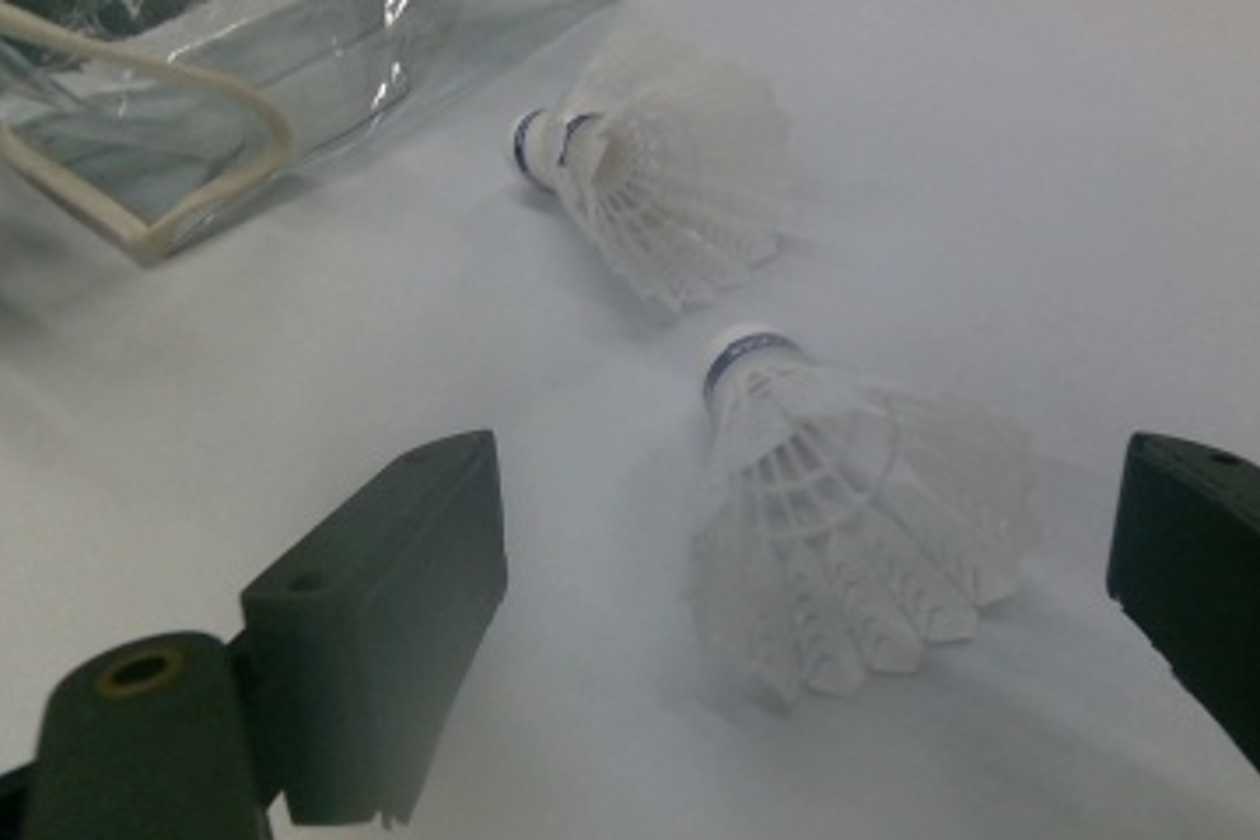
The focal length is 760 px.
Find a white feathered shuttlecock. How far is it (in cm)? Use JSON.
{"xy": [869, 526], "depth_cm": 16.3}
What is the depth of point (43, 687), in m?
0.169
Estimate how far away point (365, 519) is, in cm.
7.5
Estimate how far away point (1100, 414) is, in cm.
17.1
